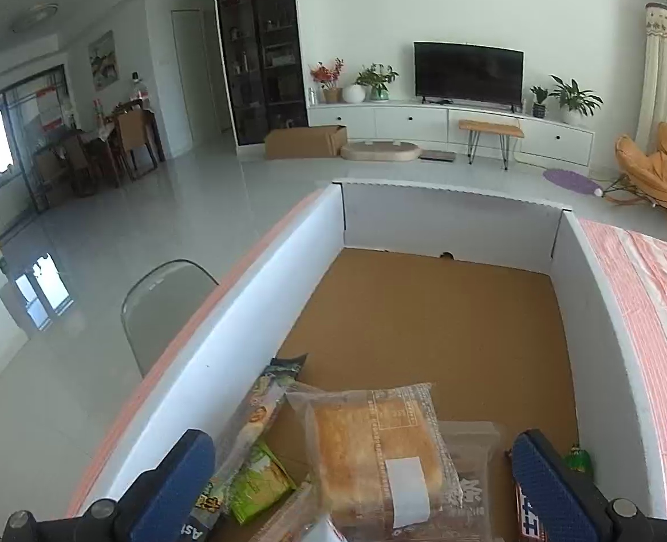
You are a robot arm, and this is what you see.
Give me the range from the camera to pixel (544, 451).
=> It's about 7.4 cm away.
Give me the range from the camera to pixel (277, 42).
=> It's about 267.7 cm away.
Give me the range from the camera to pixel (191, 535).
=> It's about 16.5 cm away.
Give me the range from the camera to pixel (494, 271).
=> It's about 40.2 cm away.
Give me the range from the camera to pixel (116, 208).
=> It's about 278.1 cm away.
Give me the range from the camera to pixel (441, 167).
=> It's about 239.5 cm away.
